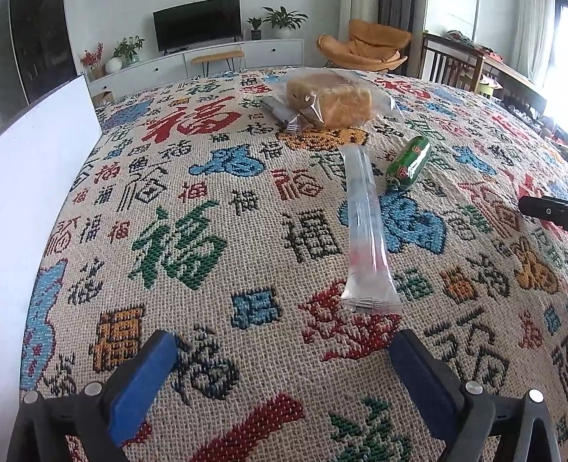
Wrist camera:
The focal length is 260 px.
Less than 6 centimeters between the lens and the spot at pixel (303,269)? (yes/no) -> no
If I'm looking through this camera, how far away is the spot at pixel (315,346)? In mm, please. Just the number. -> 107
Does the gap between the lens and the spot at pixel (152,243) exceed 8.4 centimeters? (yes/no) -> yes
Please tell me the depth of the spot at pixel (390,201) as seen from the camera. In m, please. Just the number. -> 0.176
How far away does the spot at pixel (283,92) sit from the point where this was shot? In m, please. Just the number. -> 0.345
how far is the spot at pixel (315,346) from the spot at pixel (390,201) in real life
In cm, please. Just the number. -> 11.7
